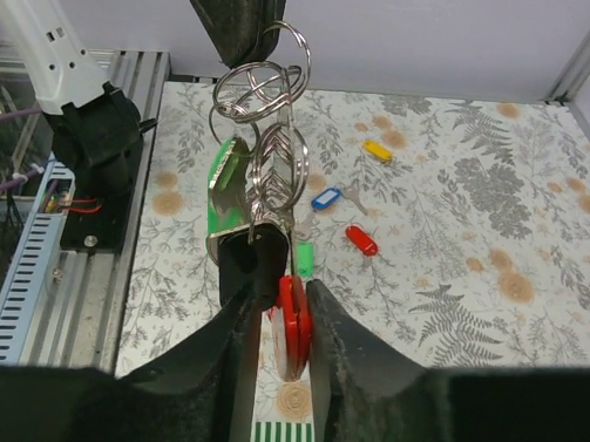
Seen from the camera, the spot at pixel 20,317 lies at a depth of 471 millimeters.
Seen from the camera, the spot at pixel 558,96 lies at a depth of 877 millimeters.
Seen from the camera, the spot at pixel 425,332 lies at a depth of 521 millimeters.
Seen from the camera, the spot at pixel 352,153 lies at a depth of 686 millimeters.
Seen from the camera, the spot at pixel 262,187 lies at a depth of 120 millimeters.
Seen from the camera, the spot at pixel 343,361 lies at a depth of 82 millimeters.
